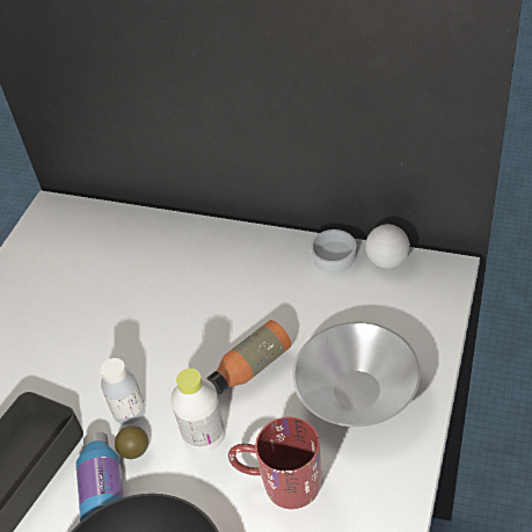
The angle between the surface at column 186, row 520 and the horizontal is 61 deg.
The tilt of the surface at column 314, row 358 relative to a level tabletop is 41 deg.
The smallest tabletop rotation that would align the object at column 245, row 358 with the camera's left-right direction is 42 deg.
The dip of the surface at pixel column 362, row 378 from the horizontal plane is 1 deg.
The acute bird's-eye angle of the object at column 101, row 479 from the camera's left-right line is 78 deg.
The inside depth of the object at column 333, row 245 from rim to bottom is 0.02 metres.
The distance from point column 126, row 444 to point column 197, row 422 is 0.10 metres.
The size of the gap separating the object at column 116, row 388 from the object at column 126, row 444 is 0.02 metres.
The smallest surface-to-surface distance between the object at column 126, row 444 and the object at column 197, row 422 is 0.04 metres.
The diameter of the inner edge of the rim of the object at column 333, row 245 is 0.06 metres.
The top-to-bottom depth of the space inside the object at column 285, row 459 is 0.09 metres.
